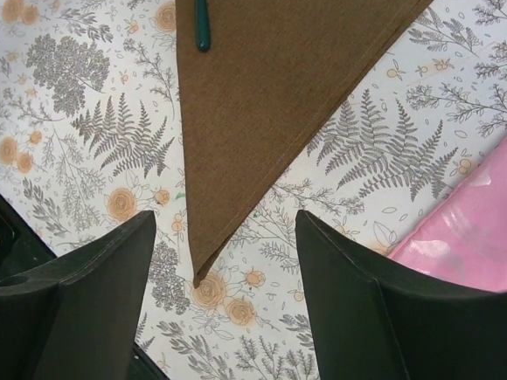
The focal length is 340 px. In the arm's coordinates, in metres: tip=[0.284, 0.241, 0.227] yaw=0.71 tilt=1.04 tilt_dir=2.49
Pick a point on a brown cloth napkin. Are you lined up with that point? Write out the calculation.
Brown cloth napkin: pixel (302, 28)
Spot straight below the gripper: (298, 219)
Offset right in the image ≈ 0.010 m
Offset up in the image ≈ 0.199 m
Image right, in the arm's axes = (cos(yaw), sin(yaw)) = (cos(0.71), sin(0.71)) = (0.758, 0.652)
Image up, in the arm's axes = (-sin(yaw), cos(yaw)) = (-0.652, 0.758)
Move = offset right × image right + offset up × image up = 0.010 × (0.758, 0.652) + 0.199 × (-0.652, 0.758) = (-0.122, 0.157) m
Goal = tip + move = (0.284, 0.241) + (-0.122, 0.157) = (0.162, 0.398) m
Length of the move = √((-0.122)² + 0.157²) = 0.199 m
Lined up (within 0.02 m)? 0.199 ≥ 0.02, so no
